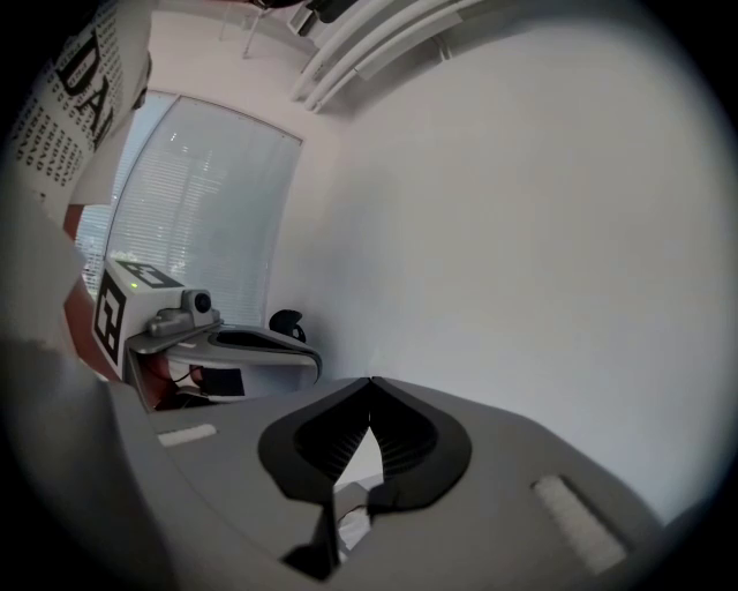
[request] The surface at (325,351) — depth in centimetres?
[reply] around 96.2 cm
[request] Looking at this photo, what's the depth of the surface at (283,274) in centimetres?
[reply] around 113.0 cm
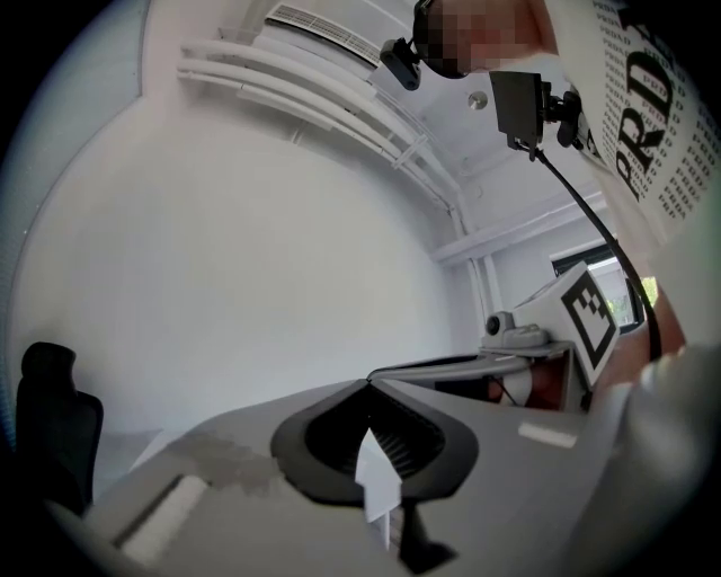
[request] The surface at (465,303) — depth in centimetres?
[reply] around 177.1 cm
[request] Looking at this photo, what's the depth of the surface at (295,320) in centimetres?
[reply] around 80.0 cm
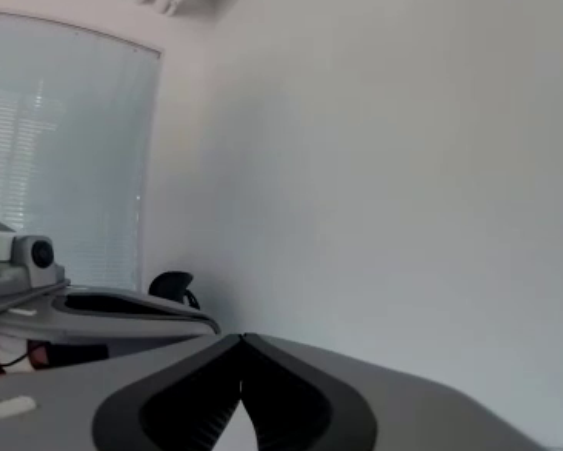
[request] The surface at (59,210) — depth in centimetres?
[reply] around 75.7 cm
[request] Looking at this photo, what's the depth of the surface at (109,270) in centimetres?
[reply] around 92.2 cm
